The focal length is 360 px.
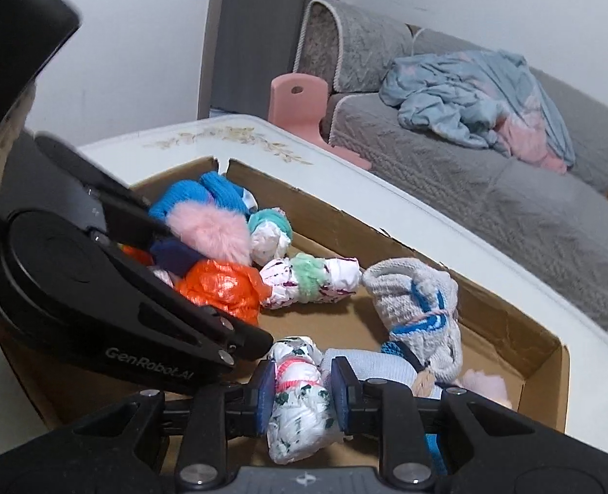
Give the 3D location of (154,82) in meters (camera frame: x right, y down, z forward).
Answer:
(-0.568, -0.647, 1.207)

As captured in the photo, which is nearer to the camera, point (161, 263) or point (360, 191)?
point (161, 263)

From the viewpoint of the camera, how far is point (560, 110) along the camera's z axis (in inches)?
44.15

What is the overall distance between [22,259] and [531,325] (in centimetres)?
27.4

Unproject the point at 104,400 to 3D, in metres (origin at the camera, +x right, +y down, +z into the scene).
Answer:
(-0.108, 0.080, 0.160)

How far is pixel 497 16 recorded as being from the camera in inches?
47.82

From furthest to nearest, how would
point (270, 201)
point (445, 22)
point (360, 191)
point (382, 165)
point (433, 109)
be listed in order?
point (445, 22) > point (382, 165) > point (433, 109) > point (360, 191) > point (270, 201)

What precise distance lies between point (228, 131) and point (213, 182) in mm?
284

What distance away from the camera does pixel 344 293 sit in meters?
0.234

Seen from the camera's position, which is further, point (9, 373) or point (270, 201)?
point (270, 201)

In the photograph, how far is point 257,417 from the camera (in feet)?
0.308

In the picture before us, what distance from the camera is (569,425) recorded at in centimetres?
19.4

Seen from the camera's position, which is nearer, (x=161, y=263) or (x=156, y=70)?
(x=161, y=263)

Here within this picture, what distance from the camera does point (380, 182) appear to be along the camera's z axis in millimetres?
451

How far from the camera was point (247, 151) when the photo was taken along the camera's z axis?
0.463 m

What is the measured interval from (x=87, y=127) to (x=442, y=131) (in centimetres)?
119.8

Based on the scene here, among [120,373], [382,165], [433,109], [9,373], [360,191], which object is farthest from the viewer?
[382,165]

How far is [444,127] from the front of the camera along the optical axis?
3.305 feet

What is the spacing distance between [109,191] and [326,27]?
1.229 meters

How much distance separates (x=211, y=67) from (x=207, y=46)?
10.3 centimetres

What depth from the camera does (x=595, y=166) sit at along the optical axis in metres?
1.063

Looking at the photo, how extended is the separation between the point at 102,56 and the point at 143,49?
6.44 inches

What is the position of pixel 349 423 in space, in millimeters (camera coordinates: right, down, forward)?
(13, 50, 94)
